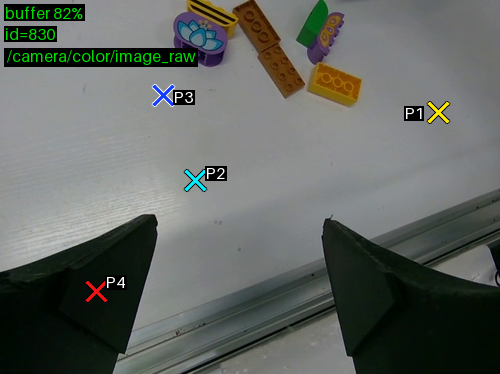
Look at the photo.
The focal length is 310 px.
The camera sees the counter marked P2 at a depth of 35.5 cm.
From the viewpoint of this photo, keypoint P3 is 35.7 cm away.
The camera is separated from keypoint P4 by 9.4 cm.
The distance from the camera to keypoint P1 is 44.6 cm.
